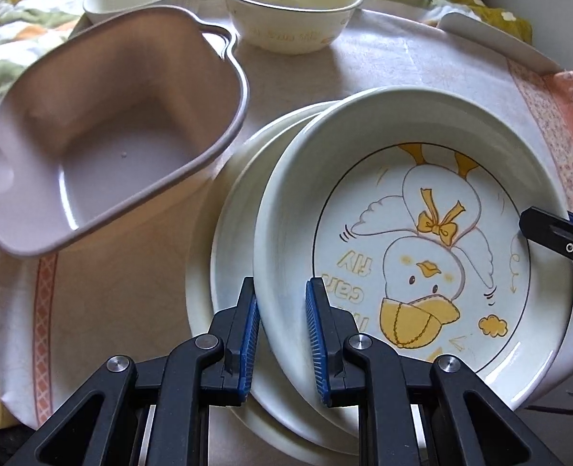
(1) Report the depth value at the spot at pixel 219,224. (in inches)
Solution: I'd estimate 4.7 in.
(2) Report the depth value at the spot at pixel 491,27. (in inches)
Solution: I'd estimate 9.1 in.
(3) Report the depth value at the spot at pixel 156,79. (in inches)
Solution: I'd estimate 6.8 in.
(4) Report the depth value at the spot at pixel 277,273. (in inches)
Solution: I'd estimate 4.5 in.
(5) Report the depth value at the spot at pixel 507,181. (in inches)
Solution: I'd estimate 5.5 in.
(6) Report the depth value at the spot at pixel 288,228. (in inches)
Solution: I'd estimate 5.0 in.
